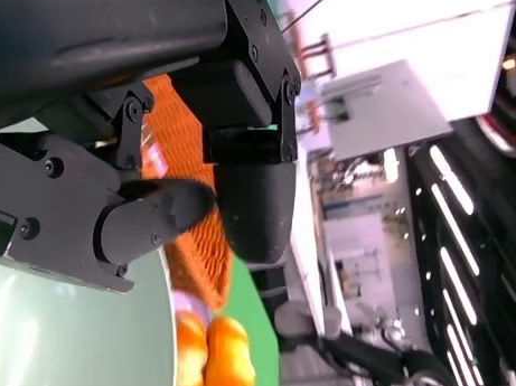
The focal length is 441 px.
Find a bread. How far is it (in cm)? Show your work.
Location: (213, 368)
Endpoints: (205, 369), (255, 375)
Apparent size = √((255 − 205)² + (375 − 369)²) = 50 px
Physical size ≈ 5.1 cm
Distance from the camera = focal length × physical size ÷ apparent size = 441 × 5.1 ÷ 50 = 45.0 cm
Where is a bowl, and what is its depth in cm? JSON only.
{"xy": [7, 341], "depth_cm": 25.5}
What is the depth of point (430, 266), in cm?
578.1
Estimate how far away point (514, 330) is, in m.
5.46
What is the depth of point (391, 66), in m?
1.67
